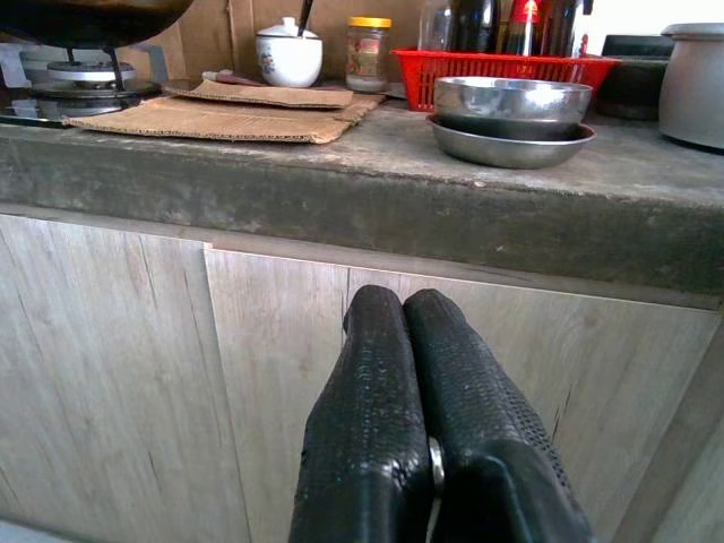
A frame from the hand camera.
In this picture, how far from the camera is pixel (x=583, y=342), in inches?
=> 16.5
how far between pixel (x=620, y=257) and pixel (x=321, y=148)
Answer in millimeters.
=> 284
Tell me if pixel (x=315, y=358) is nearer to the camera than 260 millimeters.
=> Nope
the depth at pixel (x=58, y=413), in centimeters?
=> 67.7
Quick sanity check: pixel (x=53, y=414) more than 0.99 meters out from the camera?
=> Nope
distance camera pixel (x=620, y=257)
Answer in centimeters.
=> 37.8
